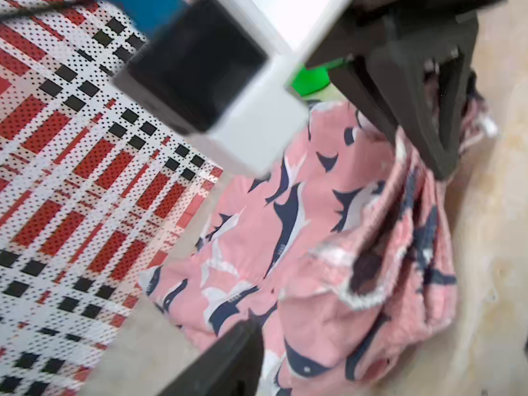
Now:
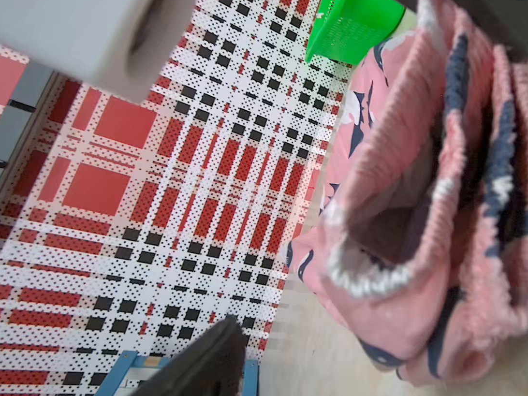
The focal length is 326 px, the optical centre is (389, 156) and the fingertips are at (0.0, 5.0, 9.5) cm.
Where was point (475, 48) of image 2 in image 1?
[420, 171]
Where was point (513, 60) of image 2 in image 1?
[436, 180]
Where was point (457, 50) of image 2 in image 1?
[412, 173]
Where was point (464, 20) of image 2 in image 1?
[416, 155]
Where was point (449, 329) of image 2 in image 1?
[374, 340]
